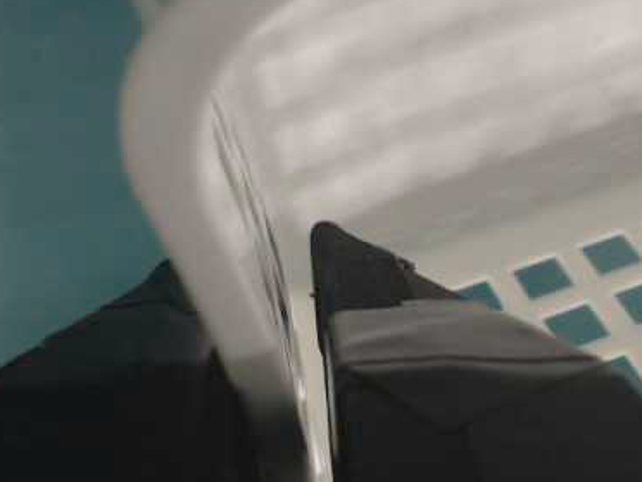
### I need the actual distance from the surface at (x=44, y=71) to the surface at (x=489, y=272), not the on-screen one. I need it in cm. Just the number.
11.1

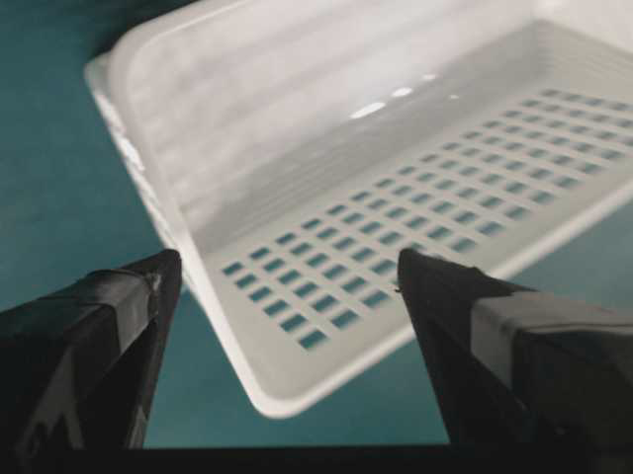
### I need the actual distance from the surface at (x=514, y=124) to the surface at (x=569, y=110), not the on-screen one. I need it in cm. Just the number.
3.1

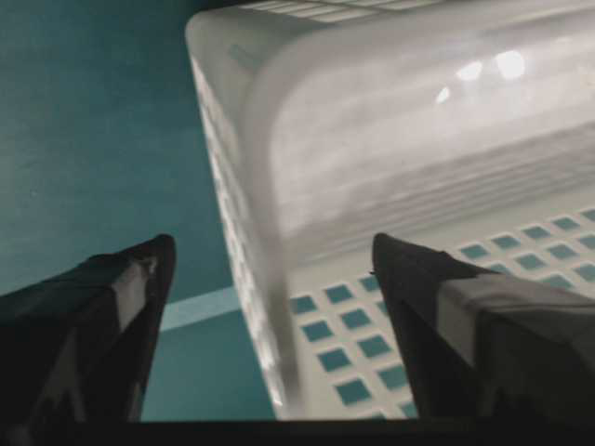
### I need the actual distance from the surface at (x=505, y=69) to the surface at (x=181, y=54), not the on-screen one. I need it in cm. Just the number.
13.0

